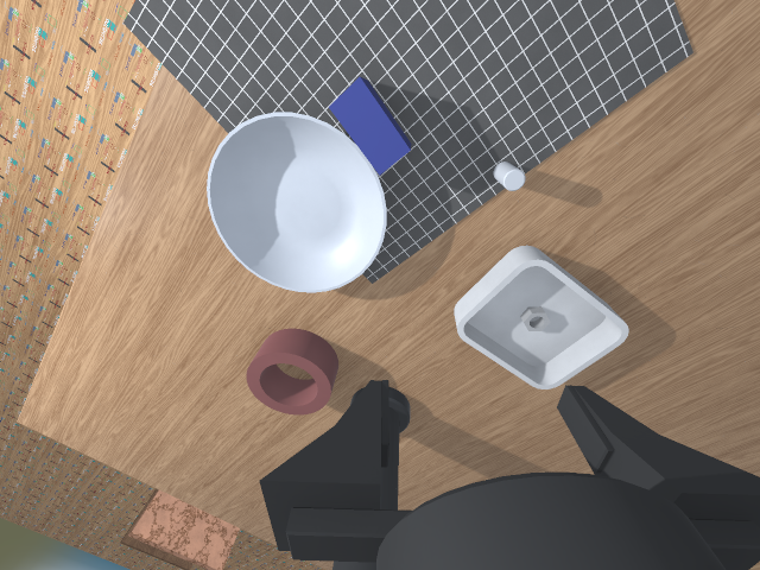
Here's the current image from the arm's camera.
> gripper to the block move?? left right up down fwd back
To get to the block: 46 mm left, 80 mm up and 201 mm forward.
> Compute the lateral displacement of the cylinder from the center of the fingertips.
Approximately 71 mm right.
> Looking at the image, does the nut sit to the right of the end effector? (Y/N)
Y
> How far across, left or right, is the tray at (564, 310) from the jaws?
My estimate is 176 mm right.
